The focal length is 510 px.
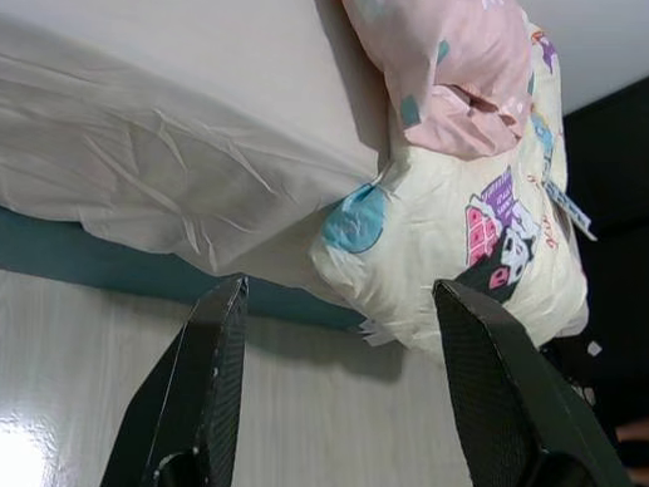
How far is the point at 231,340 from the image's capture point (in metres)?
0.092

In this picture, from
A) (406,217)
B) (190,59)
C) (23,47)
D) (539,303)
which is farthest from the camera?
(539,303)

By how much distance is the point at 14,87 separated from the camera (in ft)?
1.215

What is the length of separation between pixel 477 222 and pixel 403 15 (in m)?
0.288

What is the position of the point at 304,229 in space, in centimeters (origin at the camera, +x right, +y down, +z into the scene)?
(-2.3, -1.7, 59.1)

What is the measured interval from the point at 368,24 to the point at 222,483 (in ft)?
1.813

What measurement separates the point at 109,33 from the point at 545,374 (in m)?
0.409

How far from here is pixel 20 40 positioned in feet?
1.139

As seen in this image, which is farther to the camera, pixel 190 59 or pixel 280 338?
pixel 280 338

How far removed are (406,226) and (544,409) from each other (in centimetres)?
51.2

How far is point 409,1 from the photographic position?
53.2 cm

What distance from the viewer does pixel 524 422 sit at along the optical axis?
7.3 cm

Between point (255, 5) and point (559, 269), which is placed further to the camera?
point (559, 269)

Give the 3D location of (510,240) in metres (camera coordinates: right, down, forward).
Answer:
(0.276, -0.005, 0.755)

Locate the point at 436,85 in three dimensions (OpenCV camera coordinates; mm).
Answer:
(141, -198, 631)

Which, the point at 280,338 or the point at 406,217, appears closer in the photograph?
the point at 406,217

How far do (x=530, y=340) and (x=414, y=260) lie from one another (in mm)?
534

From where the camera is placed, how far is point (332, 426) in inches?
40.25

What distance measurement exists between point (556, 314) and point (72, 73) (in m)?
0.907

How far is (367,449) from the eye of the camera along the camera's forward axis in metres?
1.070

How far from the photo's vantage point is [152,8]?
421 mm

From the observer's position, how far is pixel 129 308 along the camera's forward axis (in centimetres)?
78.7

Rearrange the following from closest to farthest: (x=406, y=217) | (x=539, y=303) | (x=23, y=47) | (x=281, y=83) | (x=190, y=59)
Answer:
(x=23, y=47), (x=190, y=59), (x=281, y=83), (x=406, y=217), (x=539, y=303)
